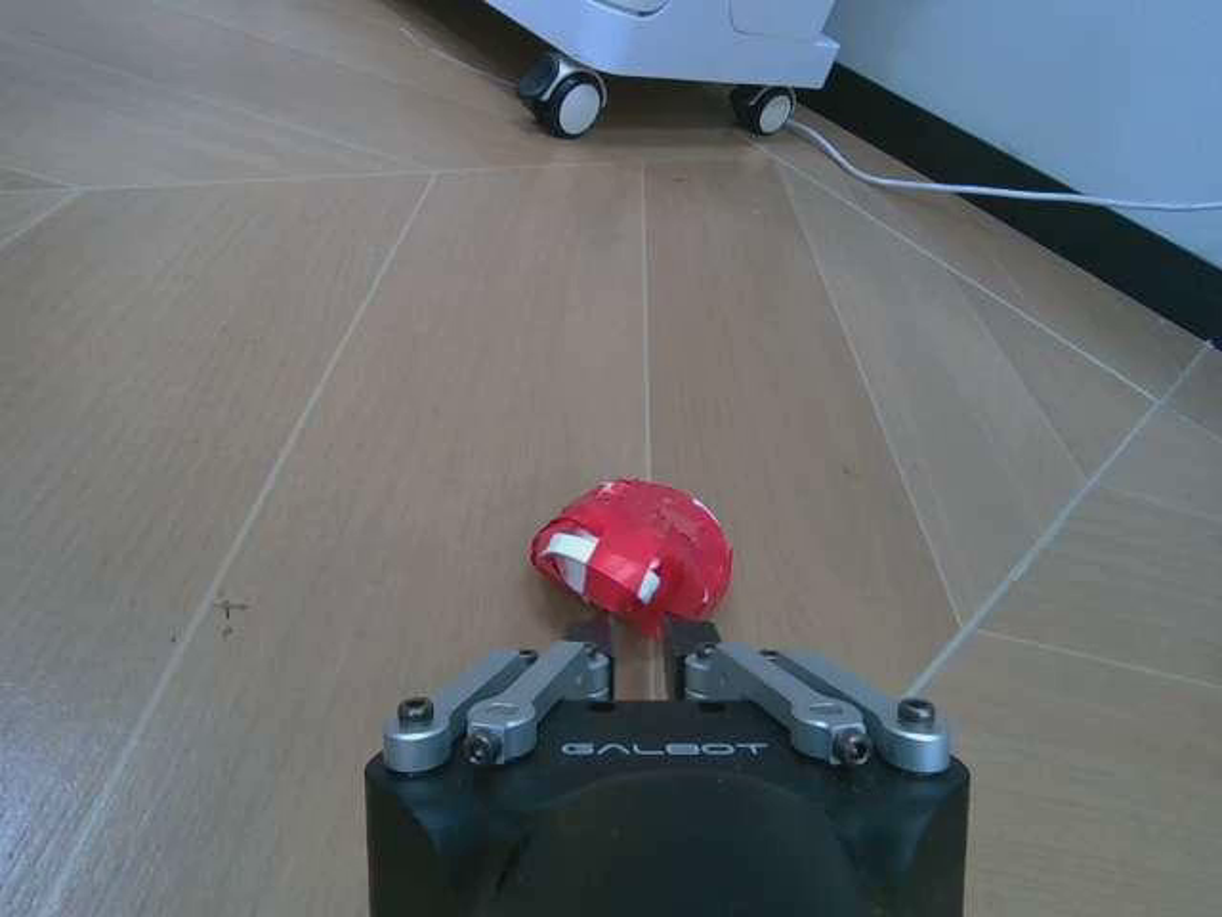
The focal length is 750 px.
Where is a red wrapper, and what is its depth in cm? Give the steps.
Position in the image: (636, 547)
Edge pixels: (566, 507), (722, 595)
Apparent size = √((722 − 566)² + (595 − 507)²) = 179 px
Real size ≈ 6.1 cm
Depth = focal length × real size / apparent size = 750 × 6.1 / 179 = 25.6 cm
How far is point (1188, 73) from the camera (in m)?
0.683
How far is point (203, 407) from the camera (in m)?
0.277
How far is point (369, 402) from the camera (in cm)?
30.7
